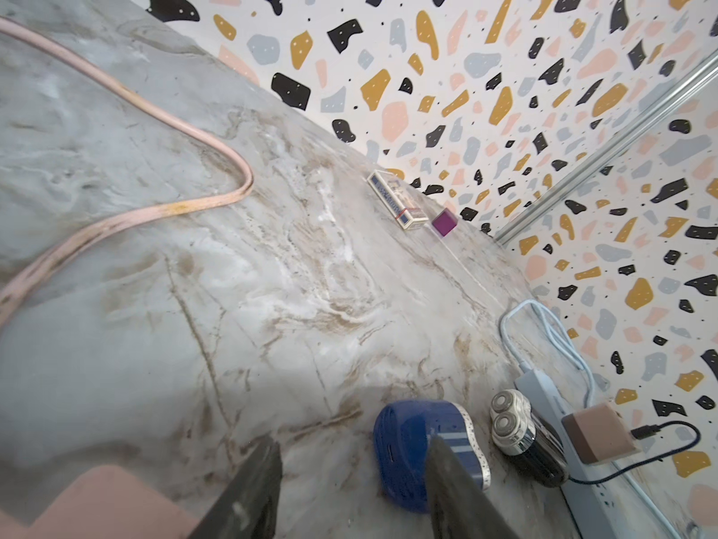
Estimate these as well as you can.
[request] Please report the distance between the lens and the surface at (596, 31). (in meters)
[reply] 0.515
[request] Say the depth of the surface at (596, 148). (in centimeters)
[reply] 72.4
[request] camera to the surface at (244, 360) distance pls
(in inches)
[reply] 5.9
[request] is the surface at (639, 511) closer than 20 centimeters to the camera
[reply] no
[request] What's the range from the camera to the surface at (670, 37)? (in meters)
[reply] 0.567
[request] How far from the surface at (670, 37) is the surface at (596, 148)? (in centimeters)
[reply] 20.1
